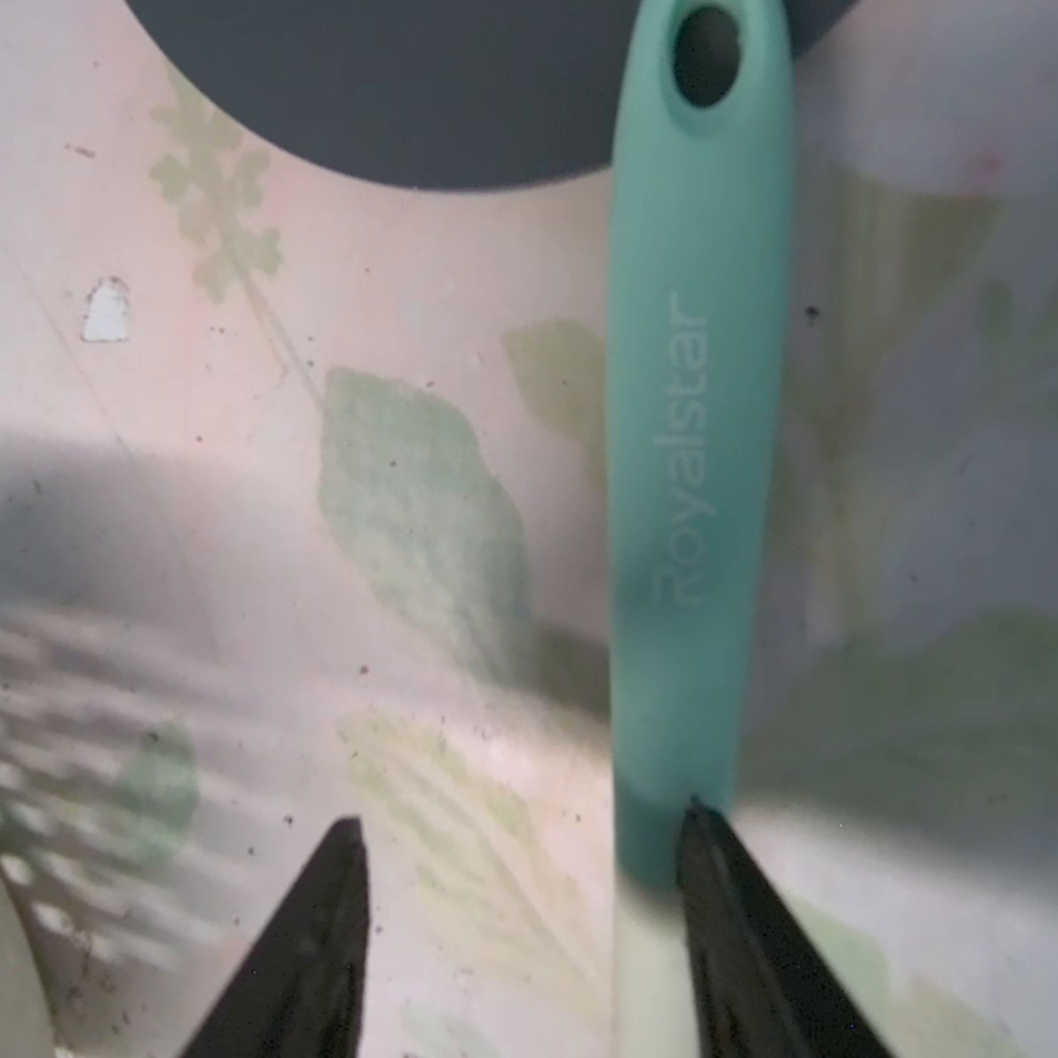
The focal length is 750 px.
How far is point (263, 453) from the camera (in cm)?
12.6
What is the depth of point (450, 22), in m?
0.105
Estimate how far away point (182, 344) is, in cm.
12.8
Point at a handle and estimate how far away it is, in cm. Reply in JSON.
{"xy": [699, 235], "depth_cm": 8.2}
